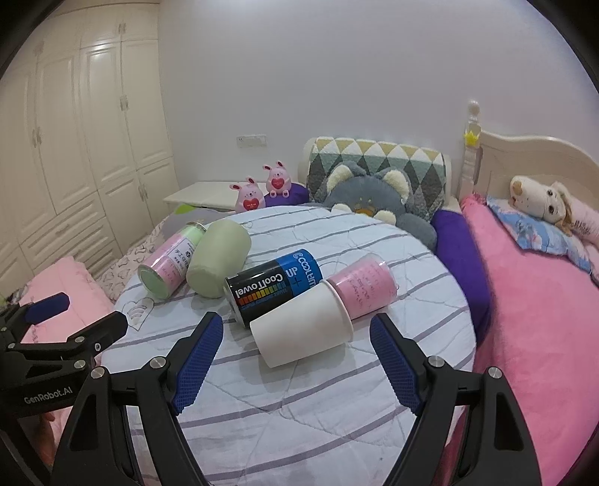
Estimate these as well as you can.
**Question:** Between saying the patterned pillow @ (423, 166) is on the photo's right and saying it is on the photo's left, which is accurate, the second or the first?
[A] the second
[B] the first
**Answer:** B

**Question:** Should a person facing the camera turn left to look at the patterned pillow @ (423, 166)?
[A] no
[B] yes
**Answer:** B

